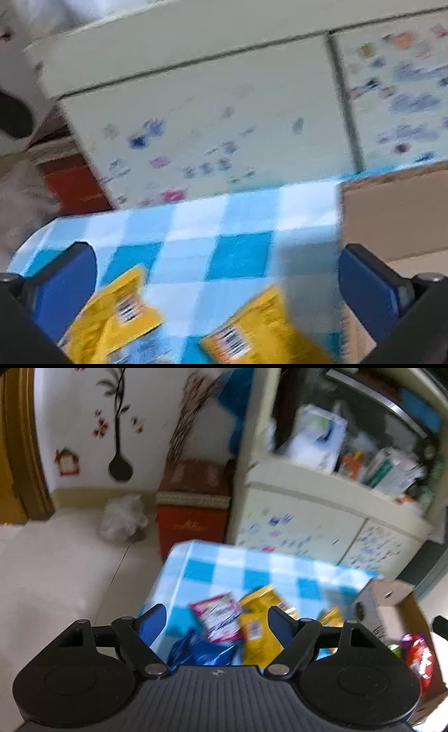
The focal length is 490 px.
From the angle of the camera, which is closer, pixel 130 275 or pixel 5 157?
pixel 130 275

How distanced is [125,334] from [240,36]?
256 mm

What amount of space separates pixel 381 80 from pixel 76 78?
27.8 centimetres

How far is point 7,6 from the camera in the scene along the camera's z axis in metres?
0.925

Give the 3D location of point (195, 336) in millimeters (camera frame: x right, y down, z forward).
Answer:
(-22, 121, 372)

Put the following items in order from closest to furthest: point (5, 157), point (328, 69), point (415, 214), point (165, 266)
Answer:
point (415, 214)
point (328, 69)
point (165, 266)
point (5, 157)

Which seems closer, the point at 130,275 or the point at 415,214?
the point at 415,214

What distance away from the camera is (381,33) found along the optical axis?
0.374 meters

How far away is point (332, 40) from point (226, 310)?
234mm

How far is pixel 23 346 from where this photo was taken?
6.8 centimetres

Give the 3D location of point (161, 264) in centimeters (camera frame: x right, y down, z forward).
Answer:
(-5.7, 7.7, 45.3)

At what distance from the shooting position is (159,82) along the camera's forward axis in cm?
43.5

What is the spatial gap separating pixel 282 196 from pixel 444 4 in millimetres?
230

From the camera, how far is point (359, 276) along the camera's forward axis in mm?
116

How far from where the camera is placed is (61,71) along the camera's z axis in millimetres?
441

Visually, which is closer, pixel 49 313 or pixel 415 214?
pixel 49 313

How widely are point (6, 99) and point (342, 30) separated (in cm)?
93.0

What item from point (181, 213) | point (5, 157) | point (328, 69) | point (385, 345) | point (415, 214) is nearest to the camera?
point (385, 345)

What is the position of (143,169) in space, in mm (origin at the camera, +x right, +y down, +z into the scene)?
(-82, -13, 502)

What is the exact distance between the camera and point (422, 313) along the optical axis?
79mm

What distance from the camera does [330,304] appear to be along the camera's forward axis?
0.356 meters

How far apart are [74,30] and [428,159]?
0.351 meters

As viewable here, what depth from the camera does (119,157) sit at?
1.633ft
